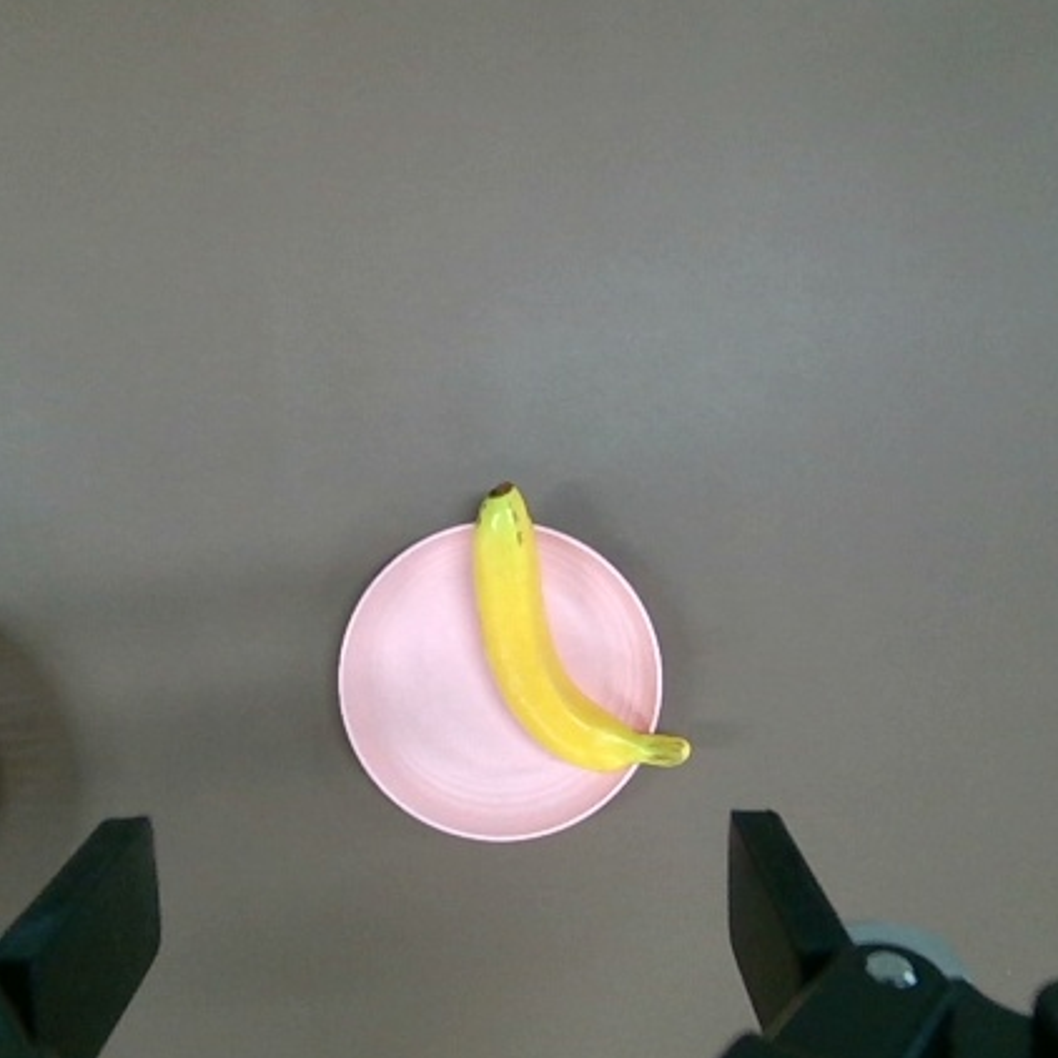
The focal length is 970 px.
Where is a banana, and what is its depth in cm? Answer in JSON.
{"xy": [537, 663], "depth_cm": 58.9}
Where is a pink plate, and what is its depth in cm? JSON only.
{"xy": [424, 740], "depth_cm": 61.3}
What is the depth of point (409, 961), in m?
0.63
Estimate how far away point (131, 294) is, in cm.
61.4
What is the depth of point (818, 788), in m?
0.62
